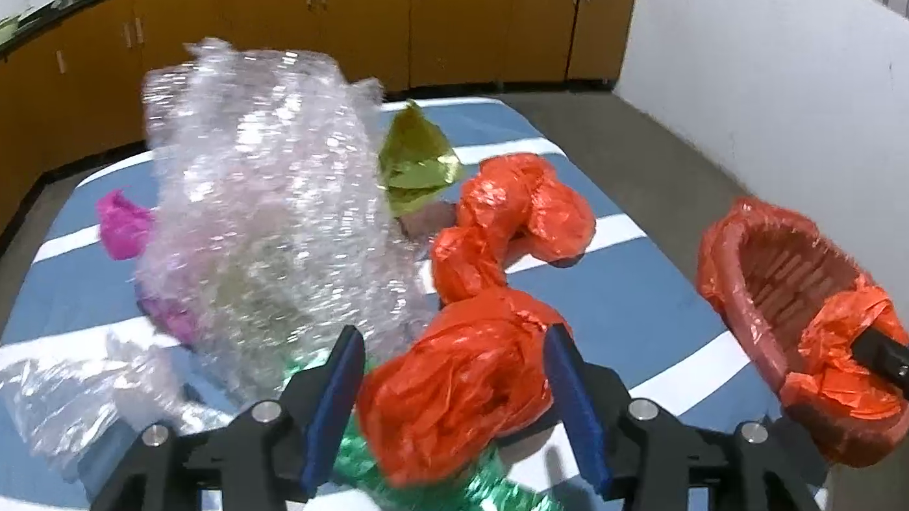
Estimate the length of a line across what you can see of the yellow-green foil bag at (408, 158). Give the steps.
True size ≈ 5.7 cm
Edges: (388, 126), (434, 199)
Size in pixels = √((434 - 388)² + (199 - 126)²) = 86 px
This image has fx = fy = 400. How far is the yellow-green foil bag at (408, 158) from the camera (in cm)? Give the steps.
Distance from the camera = focal length · true size / size in pixels = 400 · 5.7 / 86 = 26.5 cm
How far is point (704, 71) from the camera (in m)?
1.423
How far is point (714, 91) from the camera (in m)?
1.403
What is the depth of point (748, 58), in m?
1.178
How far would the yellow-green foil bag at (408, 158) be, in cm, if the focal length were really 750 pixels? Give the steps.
Distance from the camera = focal length · true size / size in pixels = 750 · 5.7 / 86 = 49.7 cm
